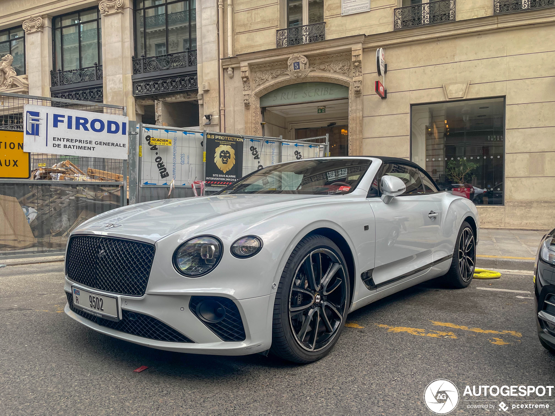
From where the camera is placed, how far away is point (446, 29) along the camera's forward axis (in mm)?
11938

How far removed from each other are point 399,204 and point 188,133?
5.21 m

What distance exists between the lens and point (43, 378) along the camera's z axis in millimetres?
2494

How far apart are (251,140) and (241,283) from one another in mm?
7082

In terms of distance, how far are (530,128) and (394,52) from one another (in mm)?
4201

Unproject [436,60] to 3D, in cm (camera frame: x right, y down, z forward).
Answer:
(440, -408, 1219)

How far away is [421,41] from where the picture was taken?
40.3ft

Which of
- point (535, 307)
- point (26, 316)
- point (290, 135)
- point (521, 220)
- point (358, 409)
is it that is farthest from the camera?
point (290, 135)

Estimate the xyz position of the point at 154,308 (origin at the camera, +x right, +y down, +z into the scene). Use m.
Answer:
(-0.66, 0.54, 2.36)

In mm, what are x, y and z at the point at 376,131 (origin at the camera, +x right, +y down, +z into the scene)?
(2913, -2248, 12922)

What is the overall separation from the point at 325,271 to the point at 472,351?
1136 millimetres

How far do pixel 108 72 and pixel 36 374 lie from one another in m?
16.6

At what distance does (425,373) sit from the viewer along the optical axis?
2.58 meters

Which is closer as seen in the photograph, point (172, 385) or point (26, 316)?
point (172, 385)

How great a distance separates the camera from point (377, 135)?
42.3 feet

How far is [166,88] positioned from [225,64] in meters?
2.71

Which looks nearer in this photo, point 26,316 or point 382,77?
point 26,316

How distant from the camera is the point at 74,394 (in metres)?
2.29

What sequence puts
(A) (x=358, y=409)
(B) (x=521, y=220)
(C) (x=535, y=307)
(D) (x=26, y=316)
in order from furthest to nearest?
1. (B) (x=521, y=220)
2. (D) (x=26, y=316)
3. (C) (x=535, y=307)
4. (A) (x=358, y=409)

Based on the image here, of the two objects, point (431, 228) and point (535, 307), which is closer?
point (535, 307)

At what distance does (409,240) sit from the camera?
3.68 meters

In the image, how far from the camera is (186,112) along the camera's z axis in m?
17.7

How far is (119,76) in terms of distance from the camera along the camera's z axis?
1686 centimetres
